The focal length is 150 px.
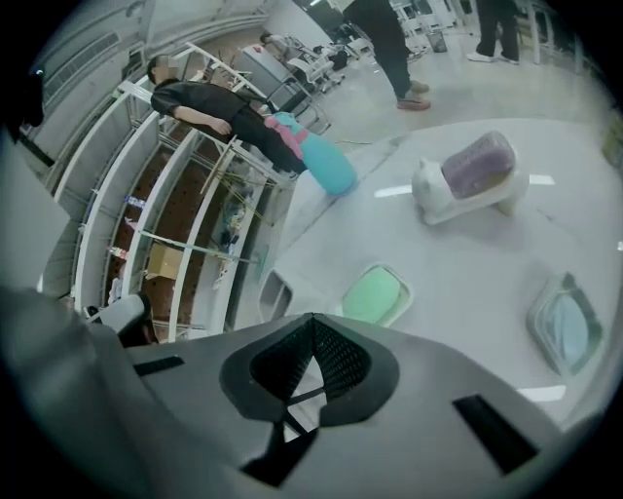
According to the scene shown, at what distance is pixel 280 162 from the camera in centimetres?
100.8

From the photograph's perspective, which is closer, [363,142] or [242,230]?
[363,142]

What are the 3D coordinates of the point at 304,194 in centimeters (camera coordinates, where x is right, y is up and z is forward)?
(-3.0, 14.0, 39.6)

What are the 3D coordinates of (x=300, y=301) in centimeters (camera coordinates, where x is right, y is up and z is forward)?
(-2.0, -7.8, 19.4)

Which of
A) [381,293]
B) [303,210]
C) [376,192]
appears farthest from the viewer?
[303,210]

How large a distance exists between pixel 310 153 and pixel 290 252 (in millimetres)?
222

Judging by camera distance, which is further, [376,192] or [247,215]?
[247,215]

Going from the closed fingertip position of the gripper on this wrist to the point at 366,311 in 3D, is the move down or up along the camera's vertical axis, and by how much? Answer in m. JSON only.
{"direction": "down", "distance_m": 0.037}

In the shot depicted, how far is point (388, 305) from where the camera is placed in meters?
0.164

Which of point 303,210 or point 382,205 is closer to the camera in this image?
point 382,205

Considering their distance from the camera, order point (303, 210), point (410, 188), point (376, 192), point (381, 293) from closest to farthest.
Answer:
point (381, 293) → point (410, 188) → point (376, 192) → point (303, 210)

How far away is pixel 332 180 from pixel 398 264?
0.639 ft

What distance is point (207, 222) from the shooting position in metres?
1.614

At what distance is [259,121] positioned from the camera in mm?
764

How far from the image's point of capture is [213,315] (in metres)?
1.279

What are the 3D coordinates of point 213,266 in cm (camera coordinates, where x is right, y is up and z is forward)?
(-125.2, -26.9, 160.5)

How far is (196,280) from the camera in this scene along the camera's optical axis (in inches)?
58.92

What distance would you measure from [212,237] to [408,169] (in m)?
2.019

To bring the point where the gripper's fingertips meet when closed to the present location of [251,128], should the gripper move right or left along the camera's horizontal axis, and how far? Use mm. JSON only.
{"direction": "left", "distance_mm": 401}

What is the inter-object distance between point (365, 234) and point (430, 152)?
195mm

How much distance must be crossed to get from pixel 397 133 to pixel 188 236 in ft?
7.242

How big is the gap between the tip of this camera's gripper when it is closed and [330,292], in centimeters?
15.1

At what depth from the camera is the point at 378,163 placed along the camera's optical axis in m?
0.267

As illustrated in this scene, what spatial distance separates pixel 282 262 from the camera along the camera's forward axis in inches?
14.29

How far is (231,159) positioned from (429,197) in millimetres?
1631

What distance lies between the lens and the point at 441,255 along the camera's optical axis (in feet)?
0.517

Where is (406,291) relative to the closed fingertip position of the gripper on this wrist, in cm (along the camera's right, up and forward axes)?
(11.6, -0.4, 5.0)
